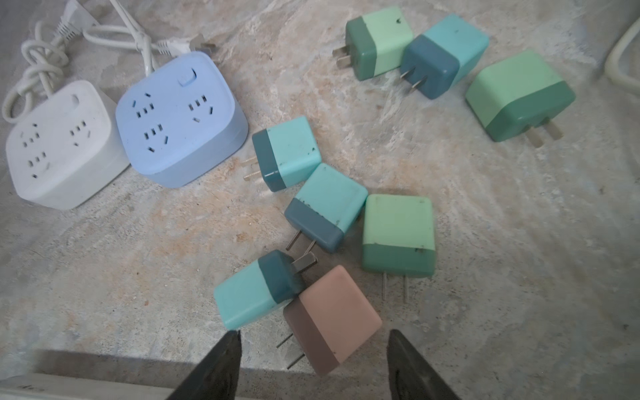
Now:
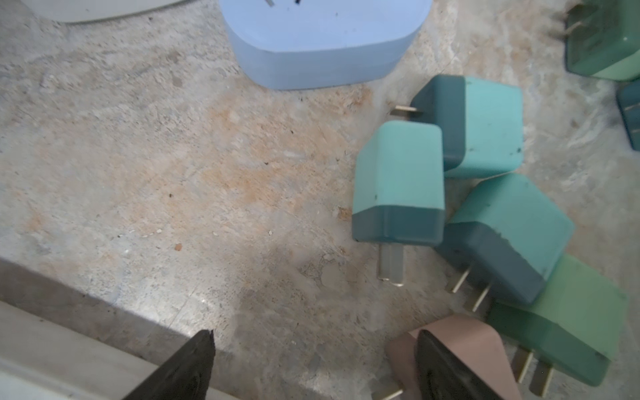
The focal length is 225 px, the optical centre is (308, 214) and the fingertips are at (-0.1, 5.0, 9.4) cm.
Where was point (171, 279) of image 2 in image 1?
[145, 325]
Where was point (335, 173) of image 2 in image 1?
[228, 215]
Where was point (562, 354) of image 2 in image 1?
[392, 262]
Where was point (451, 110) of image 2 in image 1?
[263, 149]
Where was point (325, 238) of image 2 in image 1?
[232, 258]
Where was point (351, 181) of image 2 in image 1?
[240, 215]
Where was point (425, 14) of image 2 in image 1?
[233, 108]
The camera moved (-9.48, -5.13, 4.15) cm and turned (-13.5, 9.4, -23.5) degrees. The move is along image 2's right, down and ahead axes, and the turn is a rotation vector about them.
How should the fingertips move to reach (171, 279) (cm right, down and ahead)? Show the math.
Match in image 1: (145, 325)
Lens distortion: small
Without the rotation = (145, 325) rotated by (13.5, -9.4, 23.5) degrees = (68, 191)
Parallax in x = 68 - 171 = -103 px
Pixels from centre = 68 - 308 = -240 px
Depth = (focal length * move right - pixels from centre * move ahead) / parallax = (225 * (-9.48) - (-240) * 4.15) / (-103) = (-2133 - (-996)) / (-103) = -1137 / (-103) = 11.0 cm
Right of the camera ≈ -6.7 cm
Down from the camera ≈ 2.9 cm
From the fingertips = (right, down, depth) - fingertips = (-6.7, 2.9, 11.0) - (-0.1, 5.0, 9.4) = (-6.6, -2.1, 1.6) cm
Would closing now pinch that exact spot? no
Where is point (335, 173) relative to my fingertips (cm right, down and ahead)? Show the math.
Match in image 1: (228, 215)
Lens distortion: small
Without the rotation = (228, 215) rotated by (13.5, -9.4, 23.5) degrees = (198, 116)
Parallax in x = 198 - 335 = -137 px
Pixels from centre = 198 - 308 = -110 px
Depth = (focal length * move right - pixels from centre * move ahead) / parallax = (225 * (-9.48) - (-110) * 4.15) / (-137) = (-2133 - (-456.5)) / (-137) = -1676.5 / (-137) = 12.2 cm
Right of the camera = (x - centre x) * depth / focal length = (335 - 308) * 12.2 / 225 = 1.5 cm
Down from the camera = (y - centre y) * depth / focal length = (173 - 214) * 12.2 / 225 = -2.2 cm
From the fingertips = (right, down, depth) - fingertips = (1.5, -2.2, 12.2) - (-0.1, 5.0, 9.4) = (1.6, -7.2, 2.8) cm
Would closing now pinch that exact spot? no
